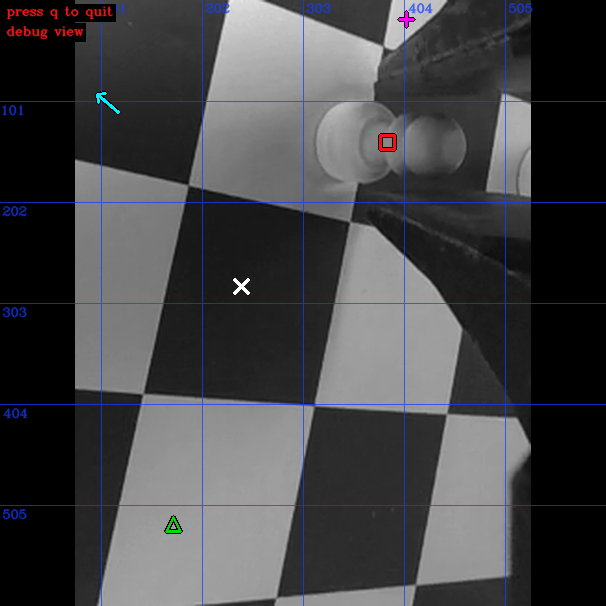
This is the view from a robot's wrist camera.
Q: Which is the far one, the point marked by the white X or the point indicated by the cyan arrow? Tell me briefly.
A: Farther: the point marked by the white X
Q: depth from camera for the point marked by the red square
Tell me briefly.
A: 13.7 cm, roughly.
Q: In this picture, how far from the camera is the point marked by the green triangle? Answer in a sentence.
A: The depth is 14.7 cm.
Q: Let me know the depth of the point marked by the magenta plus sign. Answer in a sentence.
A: It's 15.6 cm away.
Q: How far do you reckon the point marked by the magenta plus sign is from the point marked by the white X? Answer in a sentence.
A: They're about 6.4 cm apart.
